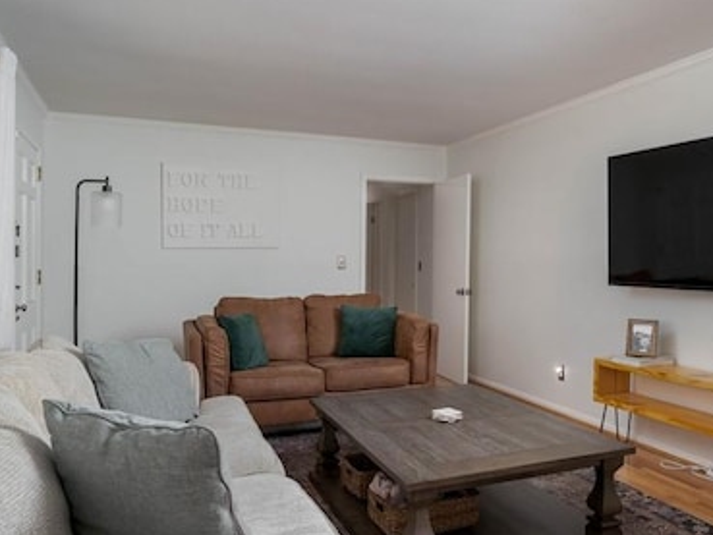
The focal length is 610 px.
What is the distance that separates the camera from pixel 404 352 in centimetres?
454

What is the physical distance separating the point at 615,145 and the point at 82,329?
14.5ft

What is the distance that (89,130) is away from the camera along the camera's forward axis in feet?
17.3

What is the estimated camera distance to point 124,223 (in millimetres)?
5373

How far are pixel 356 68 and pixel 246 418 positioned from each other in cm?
213

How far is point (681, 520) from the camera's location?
267cm

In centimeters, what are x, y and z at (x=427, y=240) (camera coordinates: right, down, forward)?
(84, -31, 689)

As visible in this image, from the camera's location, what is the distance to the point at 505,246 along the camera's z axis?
5.31m

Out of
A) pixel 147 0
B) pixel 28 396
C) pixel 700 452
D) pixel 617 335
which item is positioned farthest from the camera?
pixel 617 335

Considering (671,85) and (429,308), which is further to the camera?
(429,308)

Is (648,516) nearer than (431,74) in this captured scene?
Yes

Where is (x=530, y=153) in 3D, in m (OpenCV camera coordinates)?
(1.46, -0.95, 4.91)

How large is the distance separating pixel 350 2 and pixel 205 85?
1791 millimetres

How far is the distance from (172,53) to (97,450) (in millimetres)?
2763

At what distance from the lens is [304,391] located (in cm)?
417

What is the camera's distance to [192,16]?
2989 mm

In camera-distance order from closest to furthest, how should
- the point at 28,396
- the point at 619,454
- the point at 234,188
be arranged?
the point at 28,396, the point at 619,454, the point at 234,188

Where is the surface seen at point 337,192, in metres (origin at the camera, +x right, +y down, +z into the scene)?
(-0.17, -0.74, 5.98)

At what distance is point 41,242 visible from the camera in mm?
5101

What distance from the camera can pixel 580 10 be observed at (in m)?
2.69

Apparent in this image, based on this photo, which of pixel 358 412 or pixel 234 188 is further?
pixel 234 188

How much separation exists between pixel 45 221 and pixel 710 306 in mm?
4910

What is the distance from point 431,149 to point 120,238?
10.2 ft
